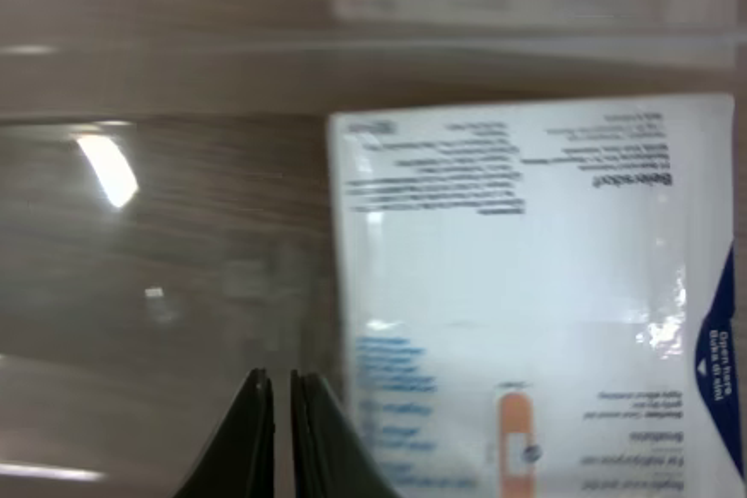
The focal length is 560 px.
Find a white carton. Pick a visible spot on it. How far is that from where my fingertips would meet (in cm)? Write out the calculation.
Where the fingertips would meet: at (294, 395), depth ~ 9.5 cm
White carton: at (534, 216), depth ~ 11.3 cm
Ahead = object depth - fingertip depth = 11.3 - 9.5 = 1.8 cm
Right of the fingertips ~ 4.9 cm
Down from the fingertips ~ -3.0 cm
Total distance = sqrt(ahead**2 + right**2 + down**2) = sqrt(1.8**2 + 4.9**2 + (-3.0)**2) = 6.0 cm
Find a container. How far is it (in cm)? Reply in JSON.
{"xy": [48, 310], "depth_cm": 17.6}
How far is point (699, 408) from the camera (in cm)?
10.7
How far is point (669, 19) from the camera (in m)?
0.147
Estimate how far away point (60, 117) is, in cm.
17.4
